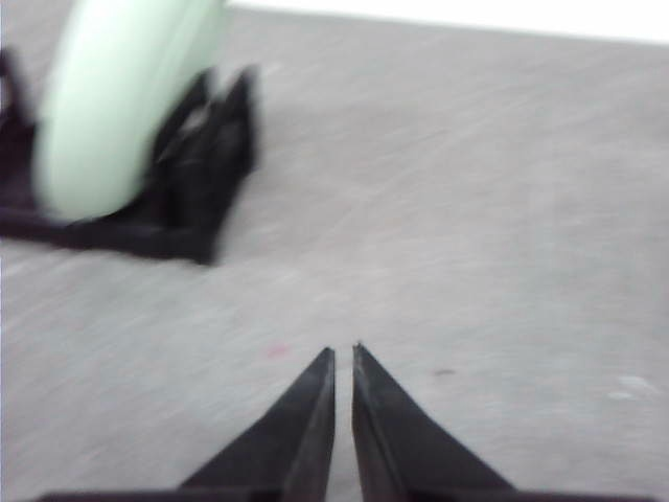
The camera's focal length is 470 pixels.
- is the point at column 100, row 390 behind the point at column 518, row 26 depth-wise
Write 1 for yes and 0 for no.
= 0
- Which has more distance from the camera: the point at column 220, row 164 or the point at column 95, row 199?
= point at column 220, row 164
- At what distance from the camera does the point at column 276, row 146 appear? Measure in metres. Number only.
= 0.400
